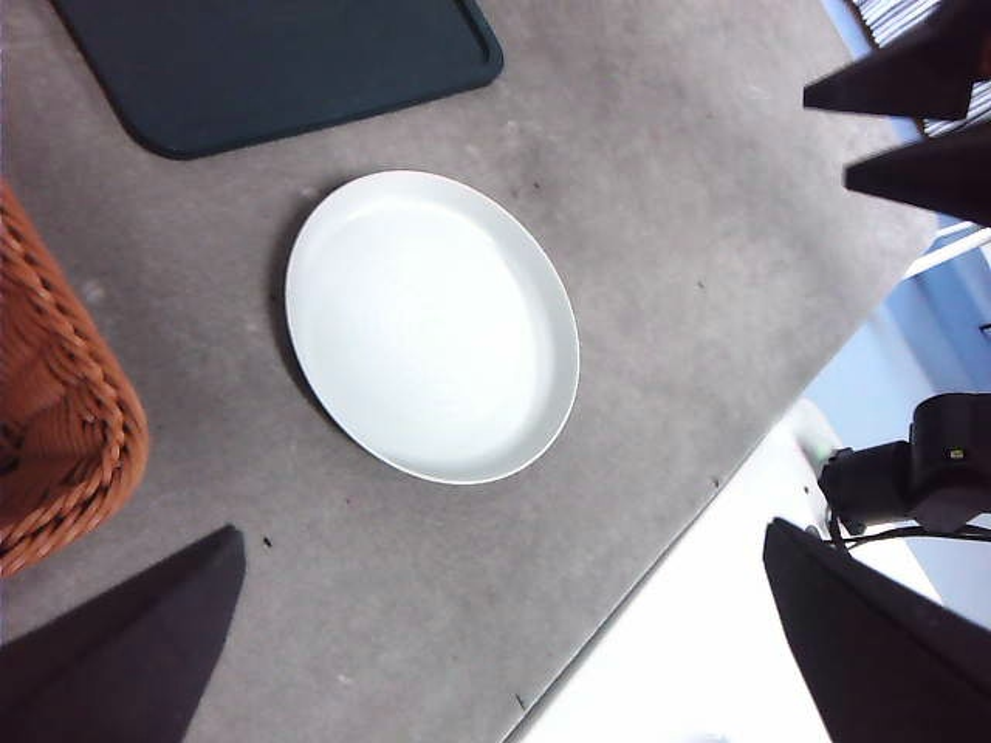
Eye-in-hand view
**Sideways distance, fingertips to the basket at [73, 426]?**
left 0.156 meters

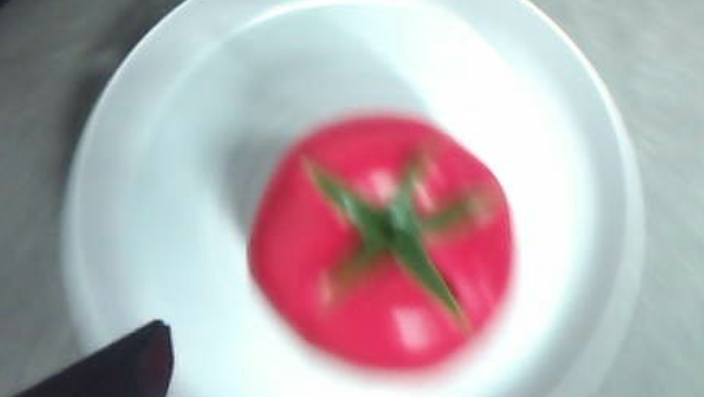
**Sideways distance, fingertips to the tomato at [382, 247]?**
left 0.019 meters

